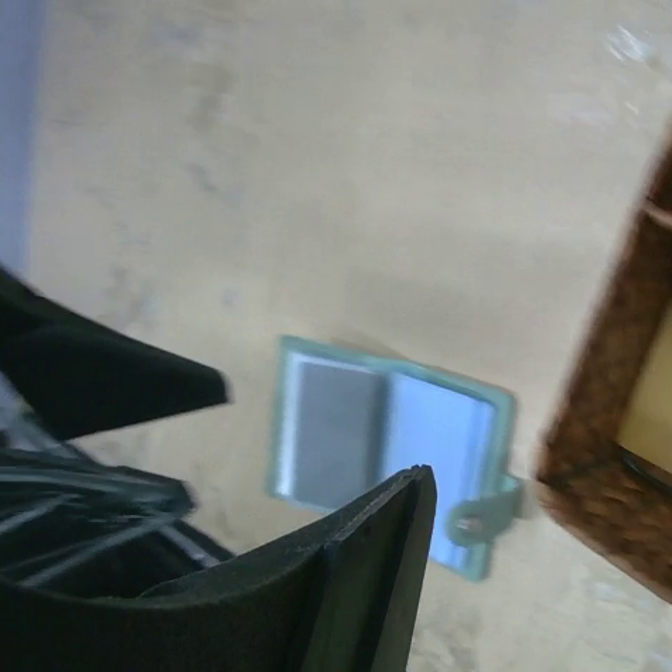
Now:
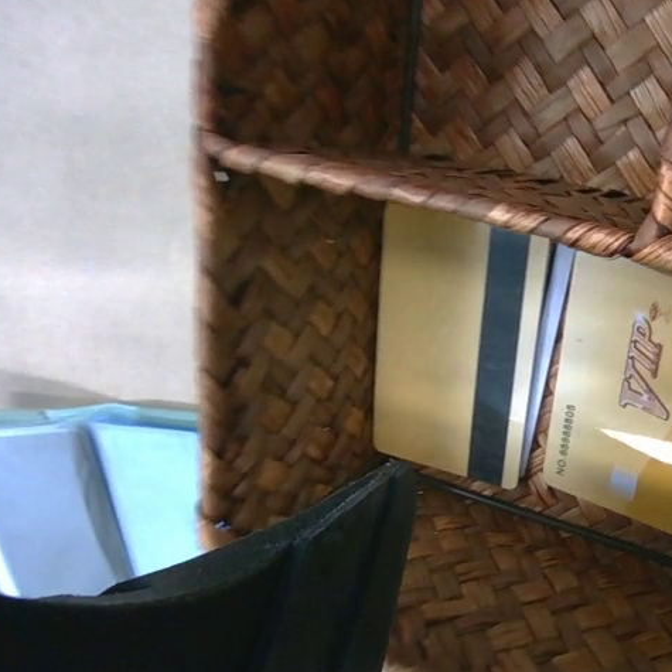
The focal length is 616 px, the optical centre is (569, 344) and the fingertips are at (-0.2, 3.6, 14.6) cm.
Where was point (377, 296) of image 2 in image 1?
[655, 329]
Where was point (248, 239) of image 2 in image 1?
[632, 271]
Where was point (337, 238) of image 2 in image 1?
[661, 282]
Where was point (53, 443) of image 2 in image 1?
[360, 378]
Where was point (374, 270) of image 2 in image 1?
[660, 311]
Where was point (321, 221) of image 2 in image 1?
[659, 270]
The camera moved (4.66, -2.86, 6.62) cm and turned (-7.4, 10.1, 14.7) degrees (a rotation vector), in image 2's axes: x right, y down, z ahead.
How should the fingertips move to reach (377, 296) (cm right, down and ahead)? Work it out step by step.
Same point in image 1: (655, 329)
Lens distortion: small
Without the rotation = (655, 329) rotated by (7.4, -10.1, -14.7) degrees = (530, 242)
Disparity in x = 530 - 377 = 153 px
Pixels from centre = 530 - 569 = -39 px
Depth = (focal length · move right - pixels from centre · move ahead) / disparity = (616 · 4.66 - (-39) · 6.62) / 153 = (2870.56 - (-258.18)) / 153 = 3128.74 / 153 = 20.4 cm
Right of the camera = (x - centre x) · depth / focal length = (377 - 569) · 20.4 / 616 = -6.4 cm
Down from the camera = (y - centre y) · depth / focal length = (296 - 344) · 20.4 / 616 = -1.6 cm
Offset = (right, down, depth) - fingertips = (-6.4, -1.6, 20.4) - (-0.2, 3.6, 14.6) = (-6.2, -5.2, 5.8) cm
Between the fingers? no
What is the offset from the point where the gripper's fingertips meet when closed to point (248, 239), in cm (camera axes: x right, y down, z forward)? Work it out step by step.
Same point in image 1: (632, 271)
Lens distortion: small
Without the rotation = (632, 271) rotated by (7.4, -10.1, -14.7) degrees = (493, 189)
Disparity in x = 493 - 248 = 245 px
Pixels from centre = 493 - 569 = -76 px
Depth = (focal length · move right - pixels from centre · move ahead) / disparity = (616 · 4.66 - (-76) · 6.62) / 245 = (2870.56 - (-503.12)) / 245 = 3373.68 / 245 = 13.8 cm
Right of the camera = (x - centre x) · depth / focal length = (248 - 569) · 13.8 / 616 = -7.2 cm
Down from the camera = (y - centre y) · depth / focal length = (239 - 344) · 13.8 / 616 = -2.4 cm
Offset = (right, down, depth) - fingertips = (-7.2, -2.4, 13.8) - (-0.2, 3.6, 14.6) = (-7.0, -6.0, -0.8) cm
Between the fingers? no
